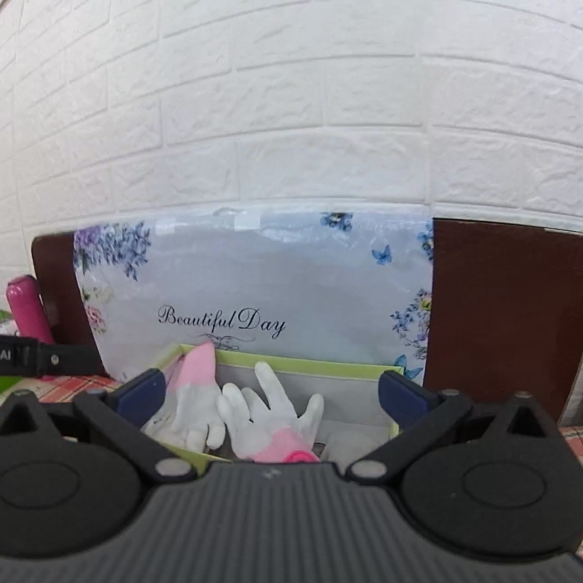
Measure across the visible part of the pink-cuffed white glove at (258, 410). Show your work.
Real size ≈ 11.0 cm
Opposite edges: (217, 407), (321, 417)
Size in pixels = sqrt((321 - 217)^2 + (417 - 407)^2) = 104 px
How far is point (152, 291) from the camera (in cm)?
40.8
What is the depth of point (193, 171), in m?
0.363
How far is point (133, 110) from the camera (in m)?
0.360
